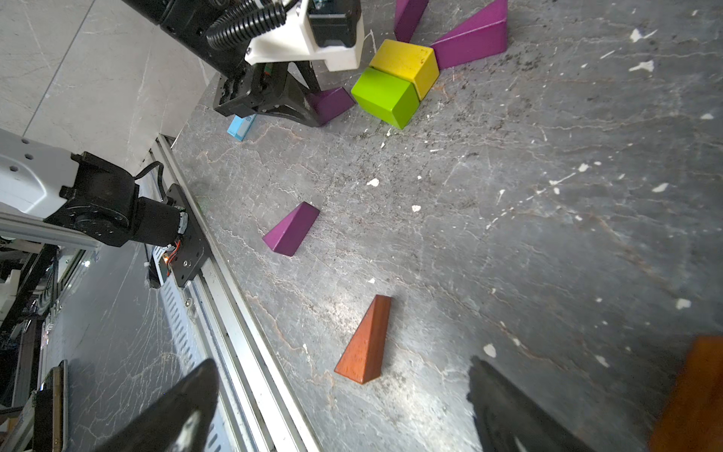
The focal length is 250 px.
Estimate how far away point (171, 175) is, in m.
0.495
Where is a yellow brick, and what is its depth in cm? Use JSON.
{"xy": [404, 64], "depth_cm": 23.4}
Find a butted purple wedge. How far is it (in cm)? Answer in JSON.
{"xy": [472, 37], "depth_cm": 21.3}
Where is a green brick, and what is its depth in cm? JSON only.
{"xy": [385, 95], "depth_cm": 23.6}
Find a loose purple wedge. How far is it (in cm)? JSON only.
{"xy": [290, 228], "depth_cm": 25.9}
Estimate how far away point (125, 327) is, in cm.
42.7
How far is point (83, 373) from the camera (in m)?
0.464
